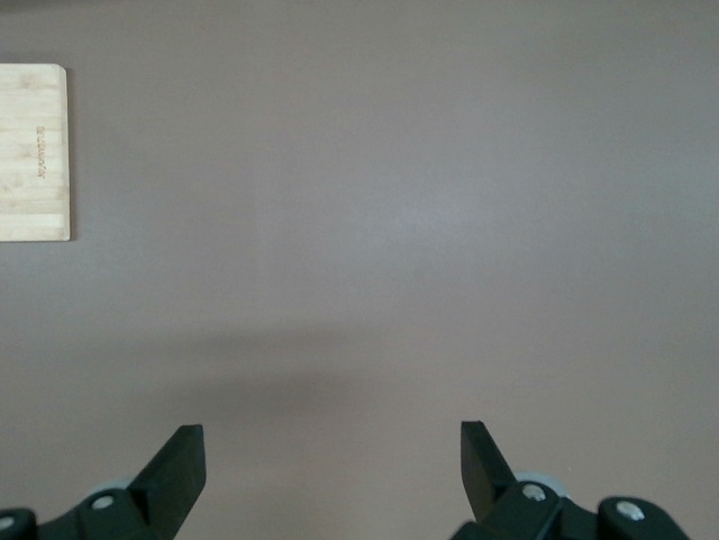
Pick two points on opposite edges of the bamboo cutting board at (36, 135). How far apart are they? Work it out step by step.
True size: about 24.1 cm
Endpoints: (36, 63), (36, 241)
Size in pixels = 241 - 63 = 178 px
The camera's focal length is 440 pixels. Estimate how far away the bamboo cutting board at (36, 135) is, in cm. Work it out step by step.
Distance = focal length * true size / size in pixels = 440 * 24.1 / 178 = 59.6 cm
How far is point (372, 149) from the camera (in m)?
0.606
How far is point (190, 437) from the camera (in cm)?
15.2
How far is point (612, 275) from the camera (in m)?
0.613
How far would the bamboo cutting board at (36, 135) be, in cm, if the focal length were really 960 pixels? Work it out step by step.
Distance = focal length * true size / size in pixels = 960 * 24.1 / 178 = 130.0 cm
